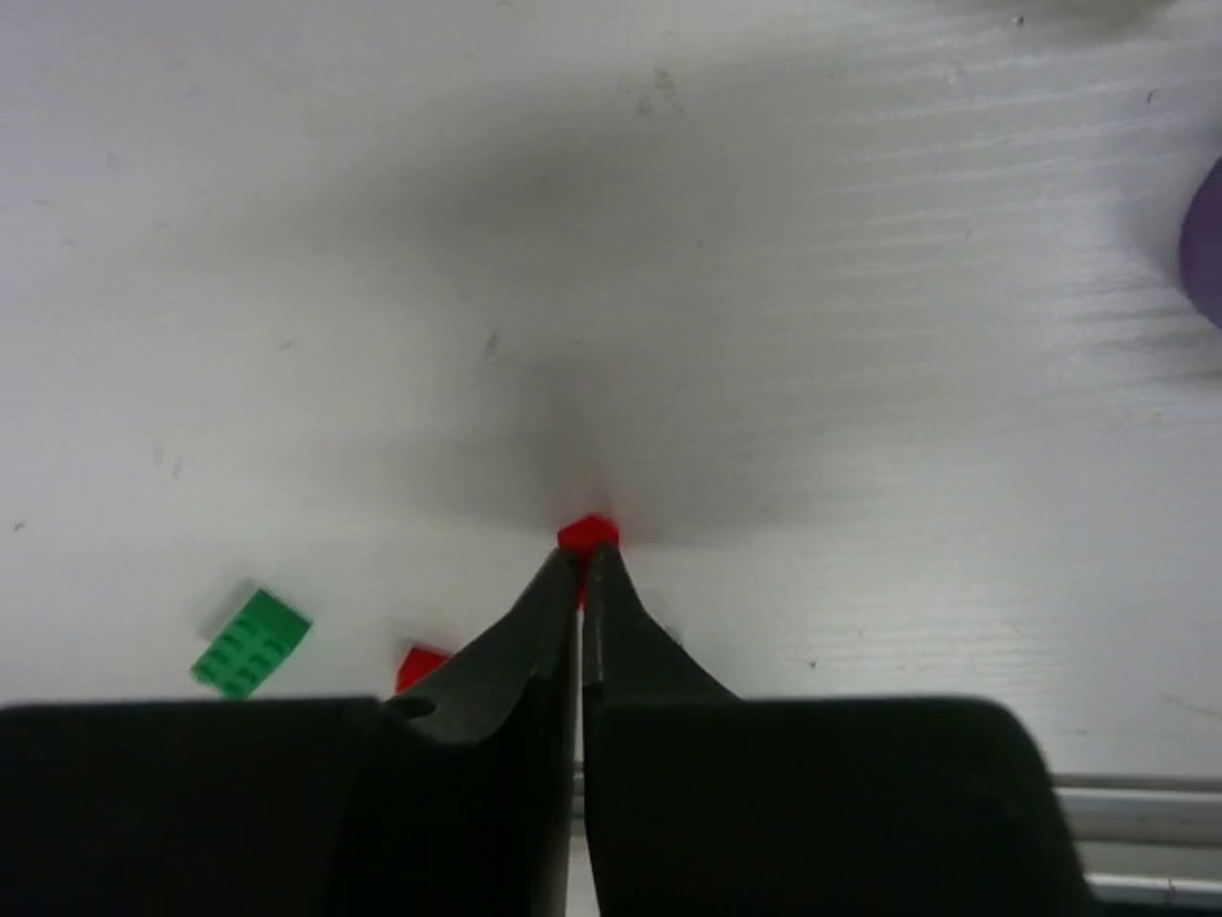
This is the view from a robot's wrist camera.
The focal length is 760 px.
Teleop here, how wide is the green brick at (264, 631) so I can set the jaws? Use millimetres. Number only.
15
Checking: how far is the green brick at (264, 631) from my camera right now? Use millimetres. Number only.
180
